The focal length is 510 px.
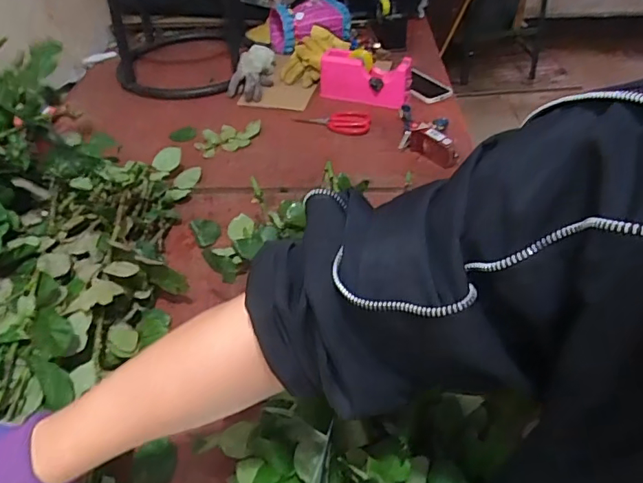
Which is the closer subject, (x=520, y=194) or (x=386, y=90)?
(x=520, y=194)

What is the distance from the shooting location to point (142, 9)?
1578 mm

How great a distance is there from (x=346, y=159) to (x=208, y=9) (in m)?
0.860

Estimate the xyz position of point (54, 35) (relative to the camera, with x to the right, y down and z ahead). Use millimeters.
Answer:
(-730, -565, 1382)

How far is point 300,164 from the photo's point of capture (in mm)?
1007

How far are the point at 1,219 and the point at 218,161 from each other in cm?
42.2

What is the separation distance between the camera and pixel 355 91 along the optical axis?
1169 millimetres

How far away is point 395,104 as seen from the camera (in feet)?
3.895

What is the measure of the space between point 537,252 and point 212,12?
157.6cm

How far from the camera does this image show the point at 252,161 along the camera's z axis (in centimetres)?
100.5

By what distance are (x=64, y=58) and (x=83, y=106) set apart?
311 mm

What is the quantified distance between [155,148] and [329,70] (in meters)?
0.431

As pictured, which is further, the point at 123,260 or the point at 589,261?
the point at 123,260

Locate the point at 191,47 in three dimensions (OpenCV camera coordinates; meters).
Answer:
(-0.375, -0.560, 1.459)

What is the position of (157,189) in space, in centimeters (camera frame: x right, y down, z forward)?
(-29.5, -9.4, 91.8)

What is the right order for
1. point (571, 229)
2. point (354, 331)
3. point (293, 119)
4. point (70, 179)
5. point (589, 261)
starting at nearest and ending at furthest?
point (589, 261), point (571, 229), point (354, 331), point (70, 179), point (293, 119)

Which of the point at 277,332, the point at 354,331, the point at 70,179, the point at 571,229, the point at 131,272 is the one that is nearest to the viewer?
the point at 571,229

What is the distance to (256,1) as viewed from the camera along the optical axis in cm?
155.7

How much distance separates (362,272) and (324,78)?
3.178ft

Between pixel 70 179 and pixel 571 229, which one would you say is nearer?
pixel 571 229

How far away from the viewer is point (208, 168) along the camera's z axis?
0.989 m

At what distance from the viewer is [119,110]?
1206 millimetres

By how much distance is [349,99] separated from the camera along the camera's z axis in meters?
1.180
